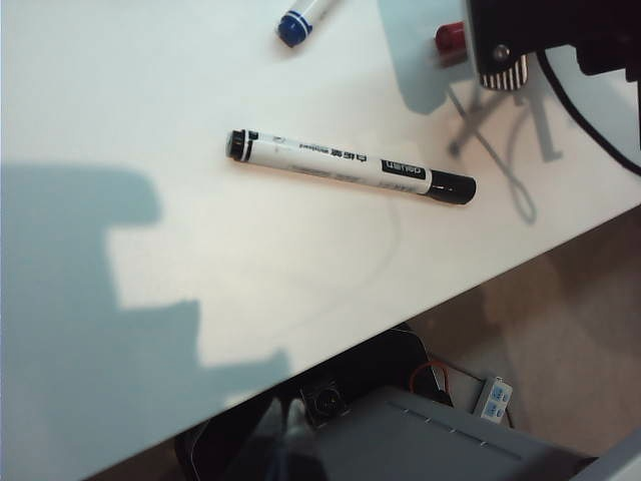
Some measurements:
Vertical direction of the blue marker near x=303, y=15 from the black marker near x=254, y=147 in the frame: up
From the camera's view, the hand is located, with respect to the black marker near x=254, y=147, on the right.
